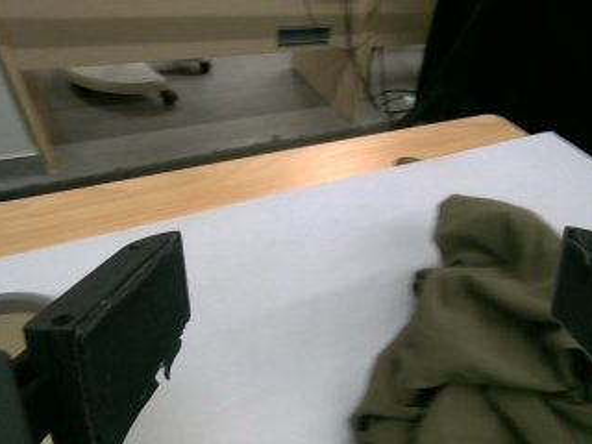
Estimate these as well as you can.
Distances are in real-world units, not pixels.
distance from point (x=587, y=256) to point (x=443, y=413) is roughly 0.14 m
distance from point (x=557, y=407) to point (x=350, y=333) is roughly 0.15 m
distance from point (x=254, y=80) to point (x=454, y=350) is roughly 1.95 m
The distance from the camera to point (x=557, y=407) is 0.18 m.
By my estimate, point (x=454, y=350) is 0.19 m from the camera.
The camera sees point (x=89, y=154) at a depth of 1.44 m.
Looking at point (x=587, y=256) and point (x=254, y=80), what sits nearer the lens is point (x=587, y=256).
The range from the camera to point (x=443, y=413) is 0.19 m.
